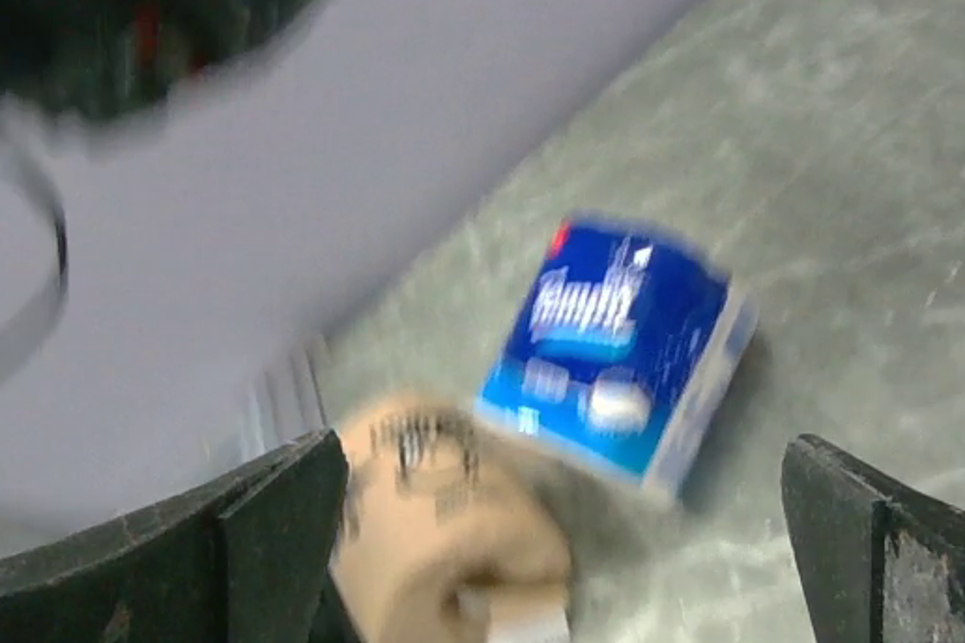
the blue-wrapped paper towel roll located at (629, 337) grip opening: 10.4 cm
breadth of the tan roll located at (442, 531): 10.2 cm
the tan roll located at (442, 531) depth: 33.8 cm
the blue-wrapped paper towel roll located at (629, 337) z distance from camera: 32.2 cm
